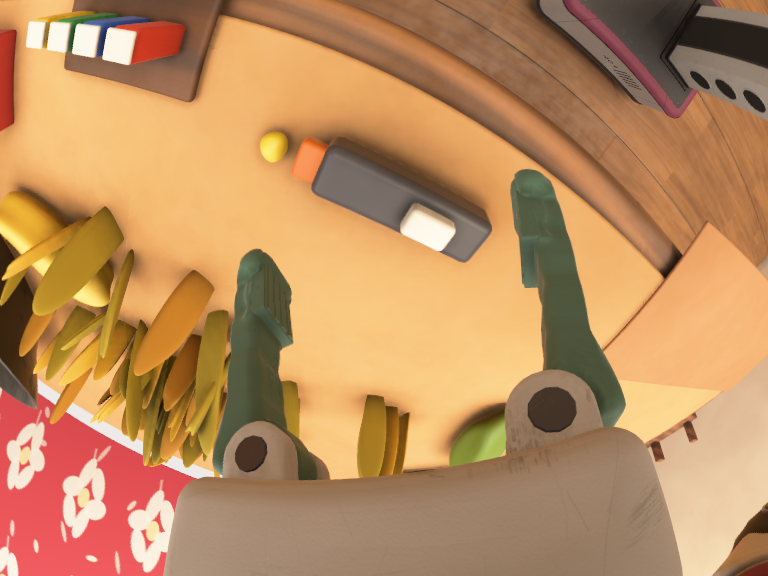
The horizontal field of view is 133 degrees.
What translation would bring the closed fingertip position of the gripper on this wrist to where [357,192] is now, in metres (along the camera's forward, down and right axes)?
(0.044, -0.031, -0.017)

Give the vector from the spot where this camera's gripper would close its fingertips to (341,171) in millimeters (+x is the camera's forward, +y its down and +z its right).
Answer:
(36, -41, -26)

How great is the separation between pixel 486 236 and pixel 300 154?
0.119 meters

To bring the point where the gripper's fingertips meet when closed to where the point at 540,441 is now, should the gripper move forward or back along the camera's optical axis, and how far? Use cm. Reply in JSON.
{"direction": "back", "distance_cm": 8.6}

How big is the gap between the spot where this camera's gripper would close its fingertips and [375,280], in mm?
123

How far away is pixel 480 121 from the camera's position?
178mm

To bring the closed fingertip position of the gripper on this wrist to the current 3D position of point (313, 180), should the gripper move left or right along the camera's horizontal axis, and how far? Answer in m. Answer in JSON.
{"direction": "left", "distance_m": 0.042}

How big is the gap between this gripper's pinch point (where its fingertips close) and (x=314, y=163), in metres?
0.073

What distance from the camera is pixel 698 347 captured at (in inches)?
11.47

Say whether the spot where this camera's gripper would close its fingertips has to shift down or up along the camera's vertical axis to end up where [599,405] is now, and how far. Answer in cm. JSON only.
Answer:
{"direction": "down", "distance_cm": 4.4}

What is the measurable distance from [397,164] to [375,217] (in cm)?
3.4

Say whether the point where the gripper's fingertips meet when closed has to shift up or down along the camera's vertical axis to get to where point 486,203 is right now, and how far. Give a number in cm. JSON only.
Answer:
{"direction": "up", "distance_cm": 3.4}

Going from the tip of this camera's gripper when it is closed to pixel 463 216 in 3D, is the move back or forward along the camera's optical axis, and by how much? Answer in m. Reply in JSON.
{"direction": "forward", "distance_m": 0.050}

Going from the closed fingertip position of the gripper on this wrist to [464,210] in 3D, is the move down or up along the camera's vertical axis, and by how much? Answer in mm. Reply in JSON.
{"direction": "up", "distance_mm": 23}

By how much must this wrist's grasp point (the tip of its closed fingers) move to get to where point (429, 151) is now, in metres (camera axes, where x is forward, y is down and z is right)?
(0.052, -0.061, 0.025)

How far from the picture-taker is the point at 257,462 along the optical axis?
62 mm

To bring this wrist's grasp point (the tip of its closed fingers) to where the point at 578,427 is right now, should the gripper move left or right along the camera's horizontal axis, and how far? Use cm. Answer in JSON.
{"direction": "right", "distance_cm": 3.1}

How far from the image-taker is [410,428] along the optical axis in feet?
1.409

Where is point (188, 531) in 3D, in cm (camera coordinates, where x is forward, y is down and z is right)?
(4.1, 4.4, -3.5)
